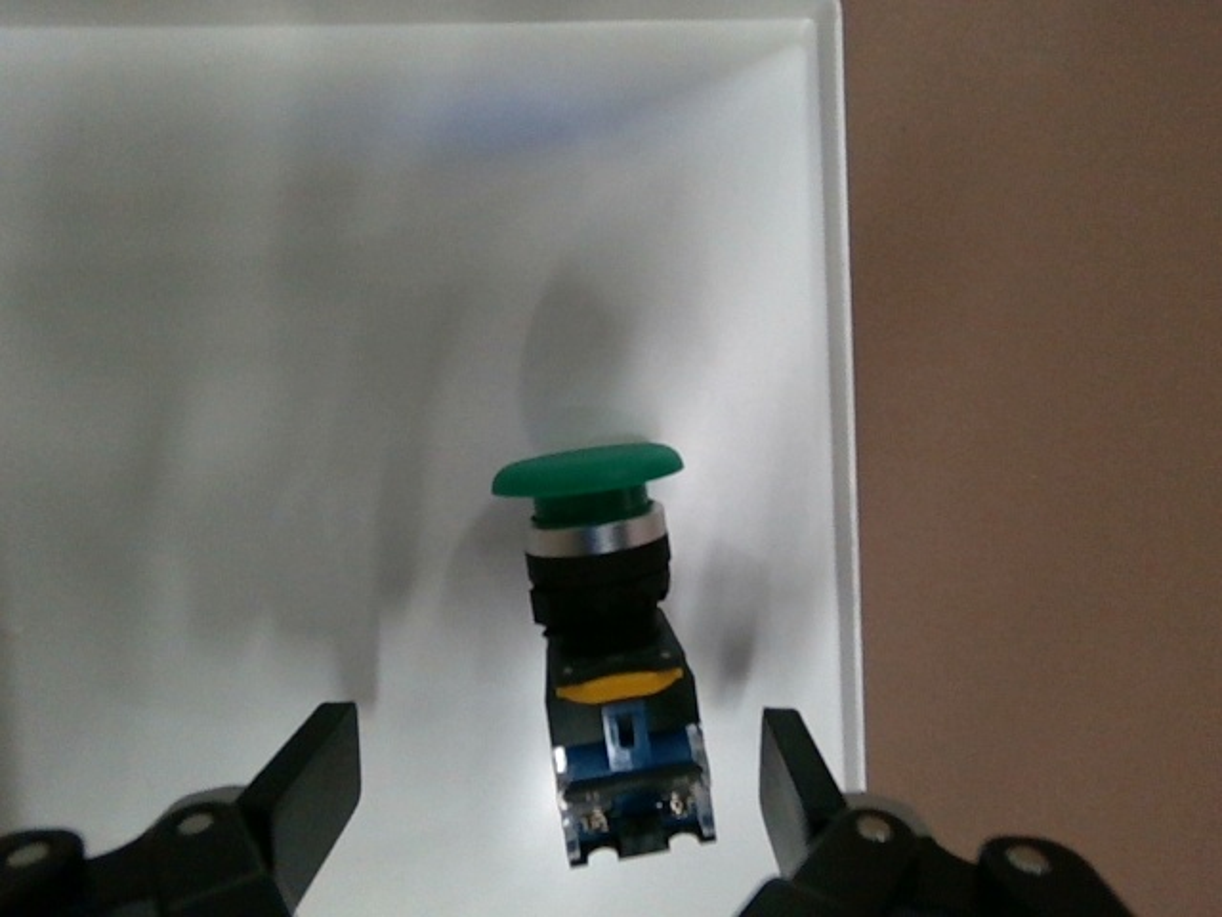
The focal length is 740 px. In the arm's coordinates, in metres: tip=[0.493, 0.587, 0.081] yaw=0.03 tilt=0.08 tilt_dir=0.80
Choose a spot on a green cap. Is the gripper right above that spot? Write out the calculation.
Green cap: at (592, 486)
Where the gripper would land: (567, 730)
Gap right in the image ≈ 0.007 m
Gap up in the image ≈ 0.057 m
Image right, in the arm's axes = (cos(yaw), sin(yaw)) = (cos(0.03), sin(0.03)) = (1.000, 0.030)
Image up, in the arm's axes = (-sin(yaw), cos(yaw)) = (-0.030, 1.000)
Move = gap right × image right + gap up × image up = 0.007 × (1.000, 0.030) + 0.057 × (-0.030, 1.000) = (0.005, 0.057) m
Goal = tip + move = (0.493, 0.587) + (0.005, 0.057) = (0.498, 0.644) m
Distance to move = √(0.005² + 0.057²) = 0.057 m
Lined up (within 0.02 m)? 0.057 ≥ 0.02, so no
